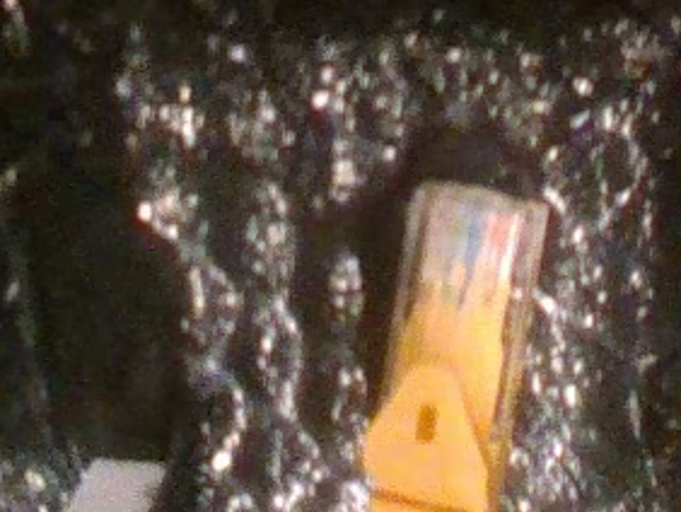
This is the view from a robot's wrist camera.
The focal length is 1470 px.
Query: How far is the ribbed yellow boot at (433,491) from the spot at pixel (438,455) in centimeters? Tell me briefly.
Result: About 0.4 centimeters.
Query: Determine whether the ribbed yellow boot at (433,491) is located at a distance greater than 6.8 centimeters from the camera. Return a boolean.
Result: true
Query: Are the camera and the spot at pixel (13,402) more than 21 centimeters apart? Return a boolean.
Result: false
